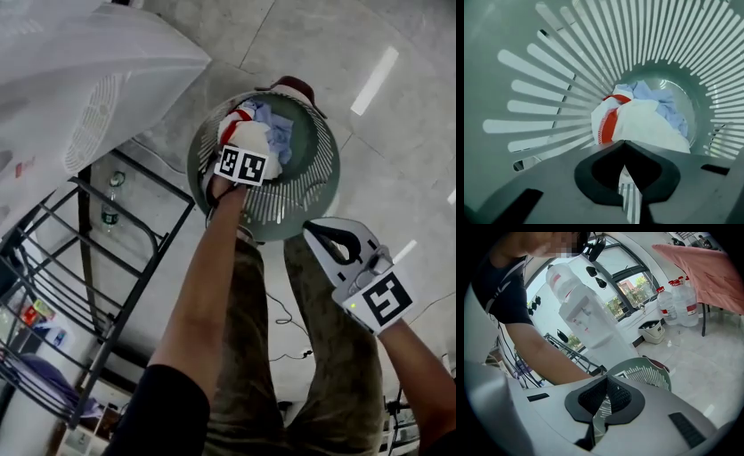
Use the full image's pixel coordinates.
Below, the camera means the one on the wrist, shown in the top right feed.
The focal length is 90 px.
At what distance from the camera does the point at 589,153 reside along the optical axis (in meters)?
0.08

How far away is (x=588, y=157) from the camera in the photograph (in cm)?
7.6

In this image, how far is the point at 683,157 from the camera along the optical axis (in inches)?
2.01

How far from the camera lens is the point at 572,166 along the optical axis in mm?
65

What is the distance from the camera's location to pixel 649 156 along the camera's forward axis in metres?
0.07
